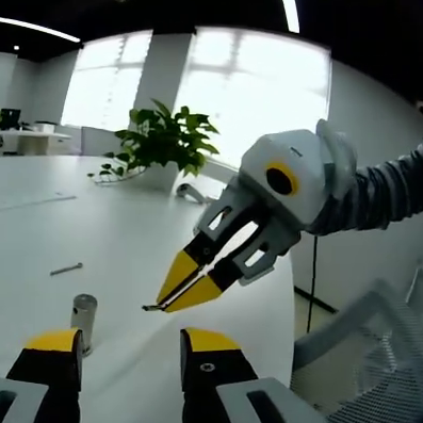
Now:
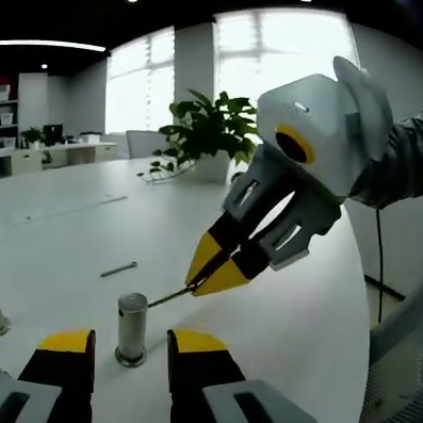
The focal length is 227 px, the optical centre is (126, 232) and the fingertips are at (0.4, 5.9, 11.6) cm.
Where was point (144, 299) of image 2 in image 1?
[94, 300]
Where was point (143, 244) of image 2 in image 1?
[89, 246]
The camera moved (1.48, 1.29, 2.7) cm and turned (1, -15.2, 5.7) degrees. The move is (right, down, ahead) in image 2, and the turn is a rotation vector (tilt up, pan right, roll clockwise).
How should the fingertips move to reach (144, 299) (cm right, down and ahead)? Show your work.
Match in image 1: (94, 300)
Lens distortion: too large to triangulate
Estimated depth: about 14.4 cm
Right of the camera: about 1.2 cm
Down from the camera: about 4.4 cm
From the fingertips = (right, down, depth) - fingertips = (1.2, 4.4, 14.4) - (0.4, 5.9, 11.6) = (0.8, -1.5, 2.8) cm
Between the fingers? no
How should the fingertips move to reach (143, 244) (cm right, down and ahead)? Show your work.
Match in image 1: (89, 246)
Lens distortion: small
Without the rotation = (89, 246) rotated by (-1, 15.2, -5.7) degrees = (151, 250)
Disparity in x = 151 - 143 = 8 px, too small to triangulate
Estimated depth: about 34.9 cm
Right of the camera = (x - centre x) * depth / focal length = (143 - 126) * 34.9 / 227 = 2.6 cm
Down from the camera = (y - centre y) * depth / focal length = (244 - 232) * 34.9 / 227 = 1.8 cm
From the fingertips = (right, down, depth) - fingertips = (2.6, 1.8, 34.9) - (0.4, 5.9, 11.6) = (2.2, -4.1, 23.3) cm
Between the fingers? no
